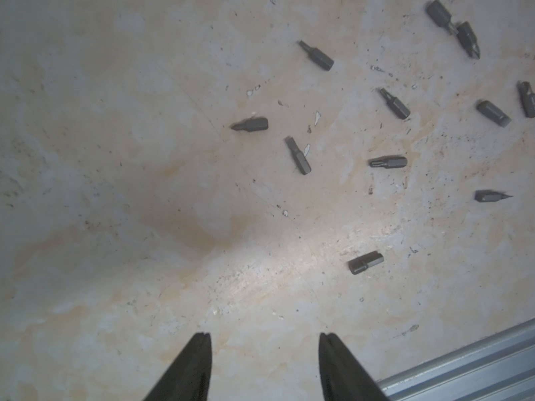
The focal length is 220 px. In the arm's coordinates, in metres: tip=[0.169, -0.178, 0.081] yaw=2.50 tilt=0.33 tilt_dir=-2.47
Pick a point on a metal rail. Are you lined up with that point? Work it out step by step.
Metal rail: at (486, 354)
Where the gripper would land: (247, 266)
Gap right in the image ≈ 0.203 m
Gap up in the image ≈ -0.079 m
Image right, in the arm's axes = (cos(yaw), sin(yaw)) = (cos(2.50), sin(2.50)) = (-0.801, 0.598)
Image up, in the arm's axes = (-sin(yaw), cos(yaw)) = (-0.598, -0.801)
Move = gap right * image right + gap up * image up = 0.203 * (-0.801, 0.598) + (-0.079) * (-0.598, -0.801) = (-0.115, 0.185) m
Target = tip + move = (0.169, -0.178) + (-0.115, 0.185) = (0.054, 0.007) m
Length of the move = sqrt((-0.115)^2 + 0.185^2) = 0.218 m
Lined up (within 0.02 m)? 0.218 >= 0.02, so no
